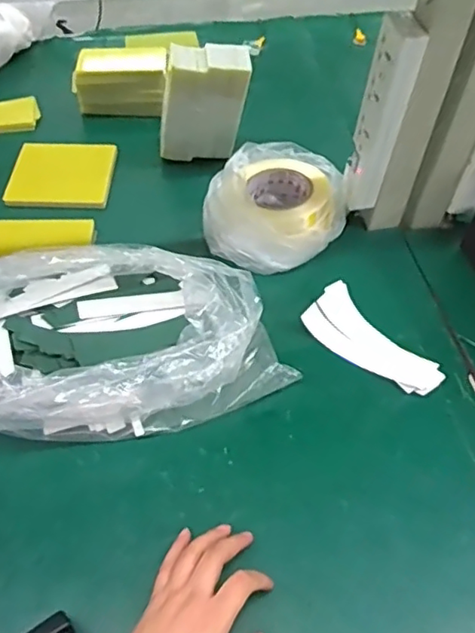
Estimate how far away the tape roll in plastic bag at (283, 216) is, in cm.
73.9
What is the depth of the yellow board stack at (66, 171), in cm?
84.9
